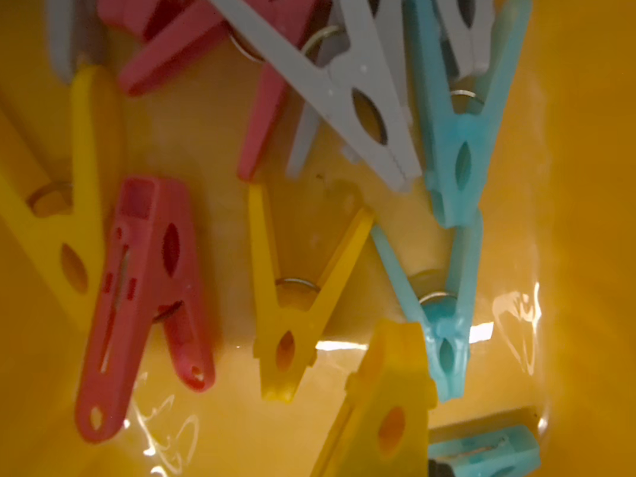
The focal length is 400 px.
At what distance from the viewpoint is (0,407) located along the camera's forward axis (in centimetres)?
11.7

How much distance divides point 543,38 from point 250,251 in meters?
0.099

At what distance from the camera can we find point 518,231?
0.388ft

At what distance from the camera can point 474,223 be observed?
0.113 meters

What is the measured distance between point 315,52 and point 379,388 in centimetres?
7.1

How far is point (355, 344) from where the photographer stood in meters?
0.129

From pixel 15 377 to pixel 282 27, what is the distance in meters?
0.106

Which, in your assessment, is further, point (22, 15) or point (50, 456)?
point (50, 456)

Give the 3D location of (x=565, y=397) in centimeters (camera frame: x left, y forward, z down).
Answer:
(-9.0, 12.9, 5.5)

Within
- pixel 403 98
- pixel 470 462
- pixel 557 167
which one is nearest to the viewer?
pixel 403 98

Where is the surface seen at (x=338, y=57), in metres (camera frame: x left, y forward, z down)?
(-0.005, 0.087, -0.036)

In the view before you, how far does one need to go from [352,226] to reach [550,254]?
0.067 metres

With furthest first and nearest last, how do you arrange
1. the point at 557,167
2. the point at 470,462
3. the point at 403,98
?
the point at 470,462
the point at 557,167
the point at 403,98

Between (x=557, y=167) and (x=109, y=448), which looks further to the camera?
(x=109, y=448)

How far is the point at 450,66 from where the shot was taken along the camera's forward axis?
0.094 meters

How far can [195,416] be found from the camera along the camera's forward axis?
13.6 cm

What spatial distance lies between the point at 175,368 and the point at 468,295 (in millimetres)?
90

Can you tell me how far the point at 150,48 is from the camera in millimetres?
100

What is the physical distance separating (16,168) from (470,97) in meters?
0.110

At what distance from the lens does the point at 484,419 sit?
5.40 inches

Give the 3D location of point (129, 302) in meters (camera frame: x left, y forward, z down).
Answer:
(0.041, 0.103, 0.014)

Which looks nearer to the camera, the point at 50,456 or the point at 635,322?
the point at 635,322

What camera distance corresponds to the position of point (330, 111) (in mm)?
88
